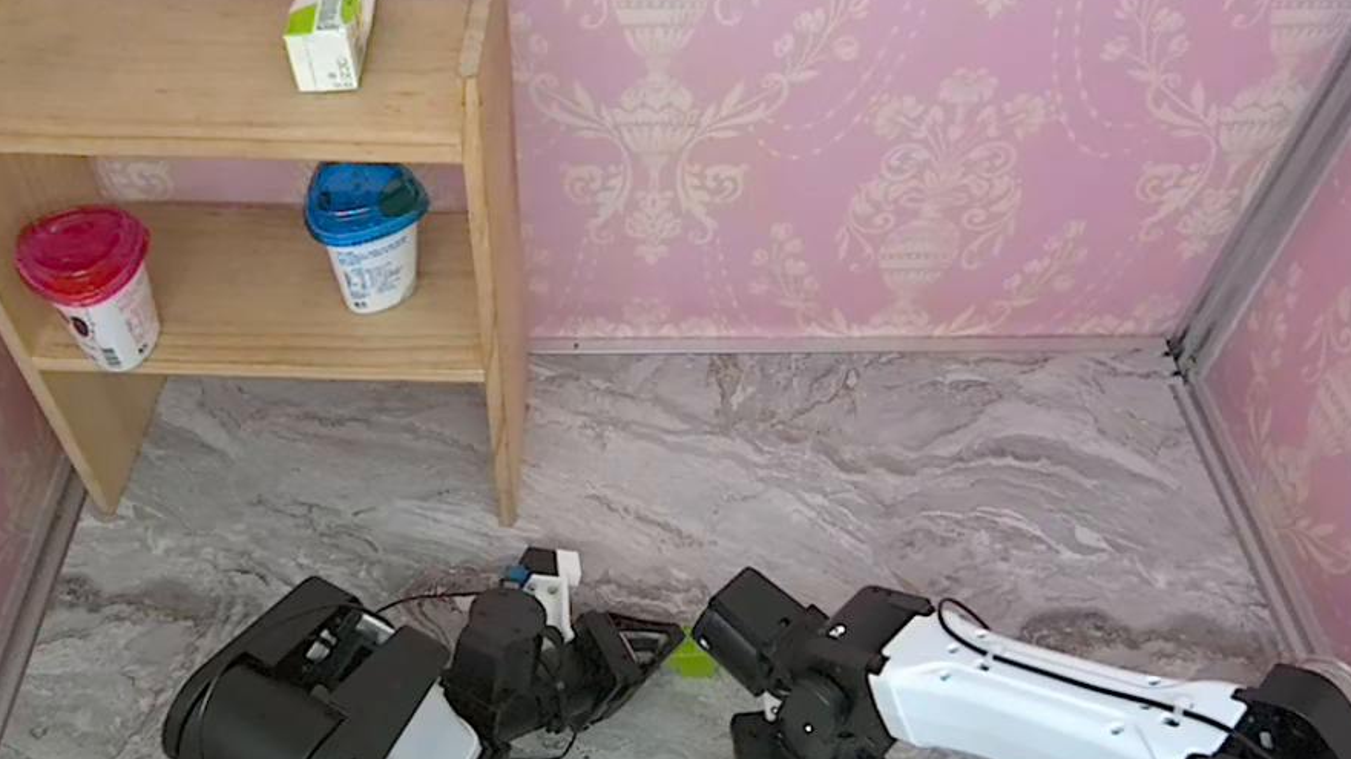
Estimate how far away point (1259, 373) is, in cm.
116.4
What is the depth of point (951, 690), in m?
0.58
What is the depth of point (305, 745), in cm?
54.9
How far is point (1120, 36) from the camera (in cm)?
98.2
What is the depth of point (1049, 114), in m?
1.04
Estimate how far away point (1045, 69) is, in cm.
100.9
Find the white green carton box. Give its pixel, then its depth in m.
(325, 25), 0.763 m
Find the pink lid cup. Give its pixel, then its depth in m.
(91, 261), 0.842 m
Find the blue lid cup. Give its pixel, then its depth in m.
(365, 213), 0.889 m
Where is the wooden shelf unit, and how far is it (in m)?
(135, 184), 1.106 m
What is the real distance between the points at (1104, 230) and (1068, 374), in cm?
15.6
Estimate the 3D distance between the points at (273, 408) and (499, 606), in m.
0.47
